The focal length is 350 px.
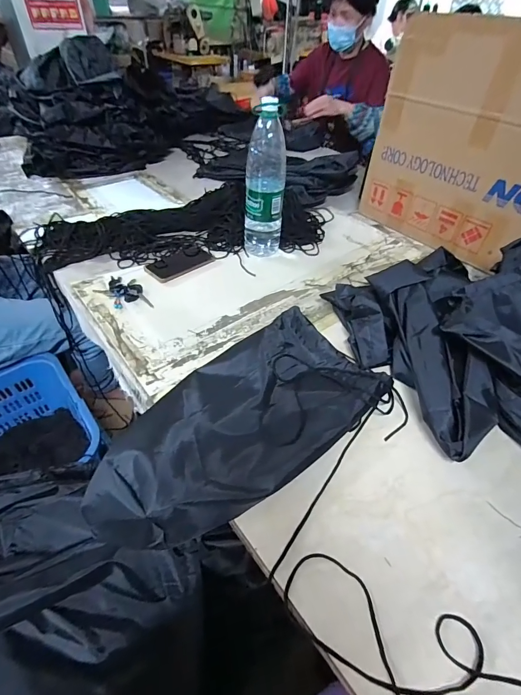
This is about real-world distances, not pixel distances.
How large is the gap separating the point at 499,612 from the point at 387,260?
72.6 cm

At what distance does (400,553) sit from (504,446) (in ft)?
0.813

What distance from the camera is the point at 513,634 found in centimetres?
37.1

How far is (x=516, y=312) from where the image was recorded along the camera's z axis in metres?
0.623

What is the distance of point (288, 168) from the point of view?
42.99 inches

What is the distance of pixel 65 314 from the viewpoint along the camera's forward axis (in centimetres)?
95.0

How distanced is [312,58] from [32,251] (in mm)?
1410

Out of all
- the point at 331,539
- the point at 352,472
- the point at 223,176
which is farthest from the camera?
the point at 223,176

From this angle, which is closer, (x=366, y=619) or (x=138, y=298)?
(x=366, y=619)

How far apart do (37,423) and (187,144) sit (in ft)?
3.798

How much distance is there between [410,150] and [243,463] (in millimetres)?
883

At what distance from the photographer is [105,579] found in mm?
507

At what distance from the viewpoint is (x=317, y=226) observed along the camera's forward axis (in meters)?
0.995

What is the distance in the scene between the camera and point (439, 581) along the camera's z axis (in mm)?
403

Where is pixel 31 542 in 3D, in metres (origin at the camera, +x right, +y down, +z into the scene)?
(-0.369, 0.314, 0.567)

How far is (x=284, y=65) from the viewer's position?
2.329 metres

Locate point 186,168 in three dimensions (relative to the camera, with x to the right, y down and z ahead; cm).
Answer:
(-26.4, -64.2, 126.3)

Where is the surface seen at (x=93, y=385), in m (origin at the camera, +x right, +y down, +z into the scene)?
(-0.538, 0.124, 1.137)

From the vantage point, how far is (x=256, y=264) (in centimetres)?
85.8

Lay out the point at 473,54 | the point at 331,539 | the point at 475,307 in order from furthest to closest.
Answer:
the point at 473,54, the point at 475,307, the point at 331,539

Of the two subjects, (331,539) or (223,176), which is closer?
(331,539)

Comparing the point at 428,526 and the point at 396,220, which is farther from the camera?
the point at 396,220

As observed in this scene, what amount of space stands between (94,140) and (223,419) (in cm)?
107.7
